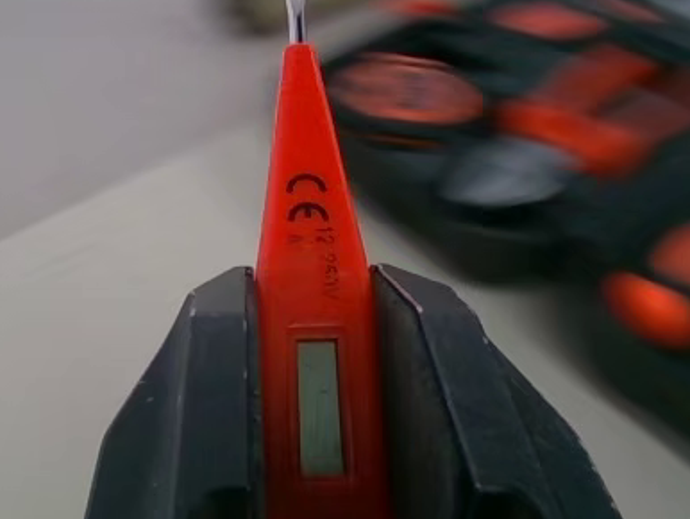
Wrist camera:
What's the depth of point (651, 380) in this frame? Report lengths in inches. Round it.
Approximately 9 in.

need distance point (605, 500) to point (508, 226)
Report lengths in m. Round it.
It's about 0.19 m.

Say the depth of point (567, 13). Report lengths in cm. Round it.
I'd estimate 36 cm.

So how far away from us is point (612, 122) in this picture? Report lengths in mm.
Roughly 292 mm from the viewpoint.

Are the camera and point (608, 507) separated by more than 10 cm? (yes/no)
No

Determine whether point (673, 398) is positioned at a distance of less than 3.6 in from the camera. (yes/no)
No

